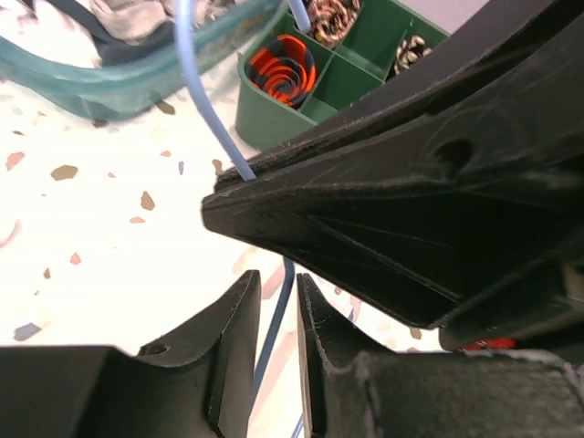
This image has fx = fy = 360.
The camera is separated from the surface at column 247, row 323 by 12.4 cm.
The camera is separated from the surface at column 560, row 298 by 6.7 cm.
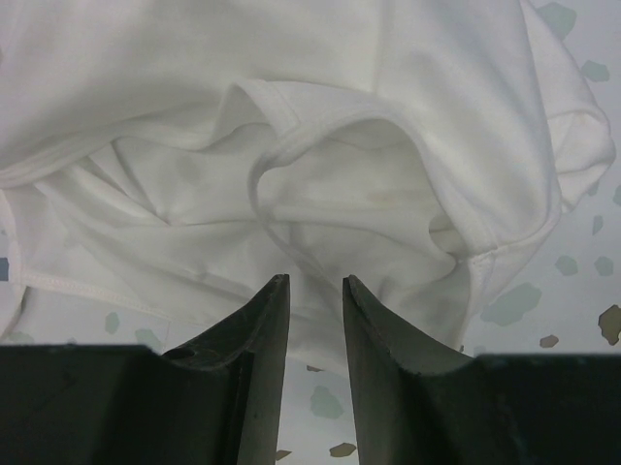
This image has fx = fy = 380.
The camera is separated from the surface at column 329, row 394 by 19.1 cm.
The camera is separated from the surface at column 414, row 344 by 8.0 cm.
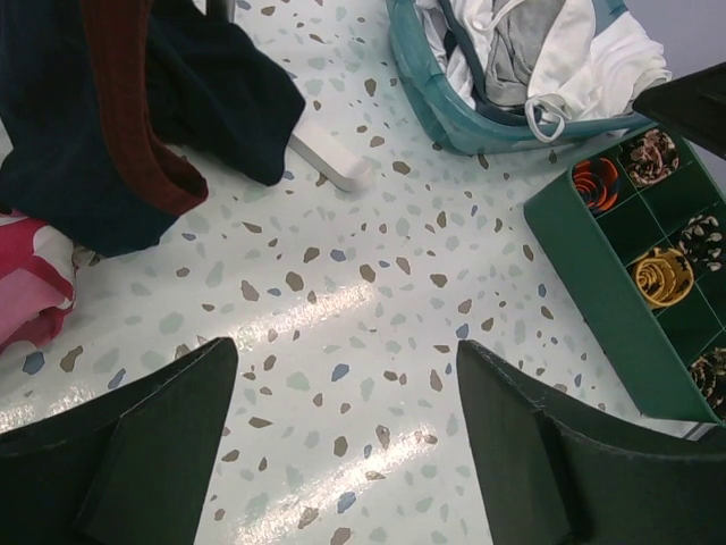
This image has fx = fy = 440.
The camera is separated from the surface at column 521, row 405 by 9.0 cm.
The camera is separated from the surface at column 30, row 166 by 25.6 cm.
